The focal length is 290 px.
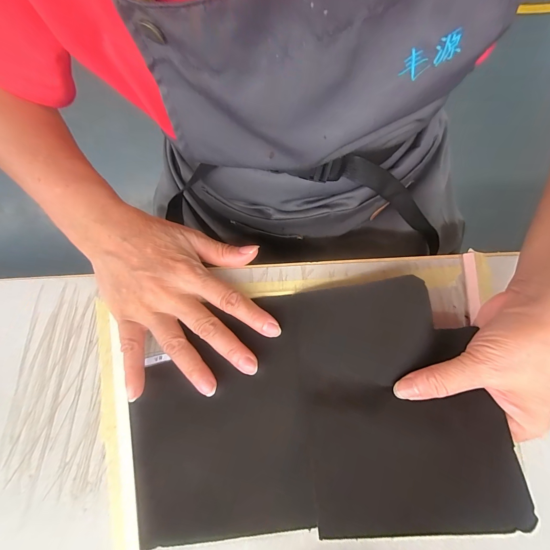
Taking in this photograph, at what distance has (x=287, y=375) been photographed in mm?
245

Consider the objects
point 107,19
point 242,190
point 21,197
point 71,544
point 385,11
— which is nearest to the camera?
point 385,11

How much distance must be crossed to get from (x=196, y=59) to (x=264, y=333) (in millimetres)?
193

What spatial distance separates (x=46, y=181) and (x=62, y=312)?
0.111 metres

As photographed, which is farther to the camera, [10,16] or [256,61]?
[10,16]

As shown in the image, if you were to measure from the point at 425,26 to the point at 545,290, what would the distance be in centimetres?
17.6

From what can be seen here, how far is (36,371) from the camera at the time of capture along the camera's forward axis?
24.8 cm

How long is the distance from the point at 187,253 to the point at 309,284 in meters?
0.110

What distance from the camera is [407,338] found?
0.230 metres

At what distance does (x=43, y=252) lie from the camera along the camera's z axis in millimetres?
1311

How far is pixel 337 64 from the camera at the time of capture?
7.04 inches

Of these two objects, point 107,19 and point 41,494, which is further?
point 41,494

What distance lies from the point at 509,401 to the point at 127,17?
322 mm

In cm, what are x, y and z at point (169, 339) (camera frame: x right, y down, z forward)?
(-8.3, 5.1, 23.4)

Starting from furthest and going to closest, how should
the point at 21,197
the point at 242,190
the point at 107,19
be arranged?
1. the point at 21,197
2. the point at 242,190
3. the point at 107,19

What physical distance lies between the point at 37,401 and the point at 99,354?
0.185ft

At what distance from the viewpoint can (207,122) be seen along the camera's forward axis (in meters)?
0.226

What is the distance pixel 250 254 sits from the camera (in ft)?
0.851

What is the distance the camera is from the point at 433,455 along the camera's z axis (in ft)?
0.632

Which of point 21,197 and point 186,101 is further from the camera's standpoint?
point 21,197

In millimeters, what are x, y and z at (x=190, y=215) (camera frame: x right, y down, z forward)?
(-113, -80, 395)

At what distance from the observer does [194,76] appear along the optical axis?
0.185 m

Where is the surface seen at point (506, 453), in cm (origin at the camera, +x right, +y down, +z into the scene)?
(14.0, 10.8, 17.5)
